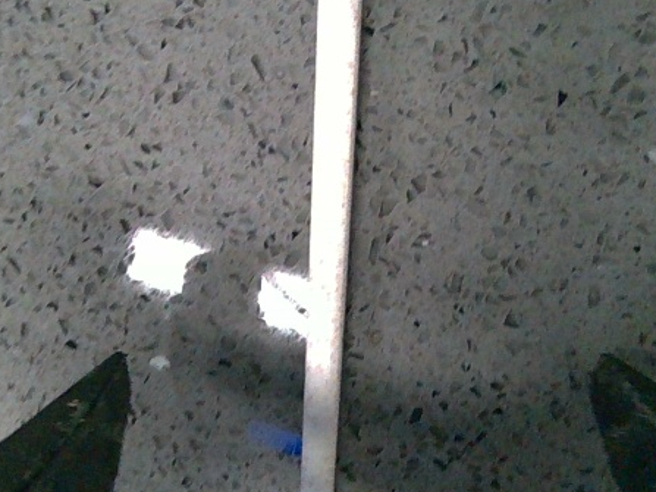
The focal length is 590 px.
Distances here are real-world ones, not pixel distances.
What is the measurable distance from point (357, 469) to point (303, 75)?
73 mm

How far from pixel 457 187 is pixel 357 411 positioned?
0.045 metres

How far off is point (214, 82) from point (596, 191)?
6.7cm

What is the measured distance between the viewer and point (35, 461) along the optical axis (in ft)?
0.227

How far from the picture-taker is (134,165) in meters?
0.107

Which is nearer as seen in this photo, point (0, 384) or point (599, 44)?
point (599, 44)

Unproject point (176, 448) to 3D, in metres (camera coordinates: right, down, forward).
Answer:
(-0.030, 0.040, 0.115)

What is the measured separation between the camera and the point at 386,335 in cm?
10.6

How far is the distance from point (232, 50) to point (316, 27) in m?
0.015

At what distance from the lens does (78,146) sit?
107 millimetres

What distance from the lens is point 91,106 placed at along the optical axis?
0.106m

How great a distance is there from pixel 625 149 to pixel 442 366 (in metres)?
0.048

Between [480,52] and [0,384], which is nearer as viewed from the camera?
[480,52]

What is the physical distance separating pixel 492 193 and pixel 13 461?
81 millimetres

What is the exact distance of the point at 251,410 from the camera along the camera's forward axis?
111 mm

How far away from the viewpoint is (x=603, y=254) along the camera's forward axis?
0.100 meters

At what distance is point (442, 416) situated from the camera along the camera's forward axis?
0.352 feet

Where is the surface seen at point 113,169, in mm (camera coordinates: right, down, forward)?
(-40, -14, 107)

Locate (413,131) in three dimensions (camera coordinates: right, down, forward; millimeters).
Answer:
(14, -19, 100)

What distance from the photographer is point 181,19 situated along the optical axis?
10.1 centimetres
